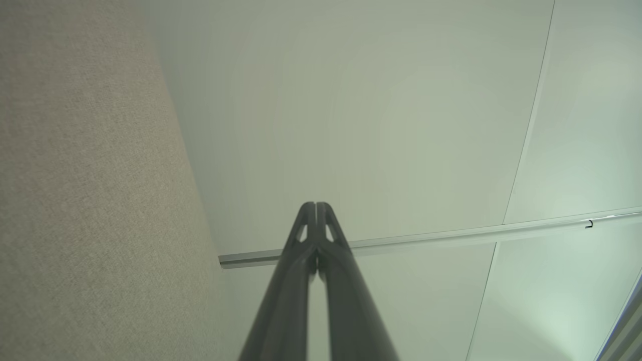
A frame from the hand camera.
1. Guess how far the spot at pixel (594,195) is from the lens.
It's 83.4 cm away.
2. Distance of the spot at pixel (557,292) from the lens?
99.2 cm, roughly.
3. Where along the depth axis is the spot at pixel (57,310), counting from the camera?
15.2 cm or so.
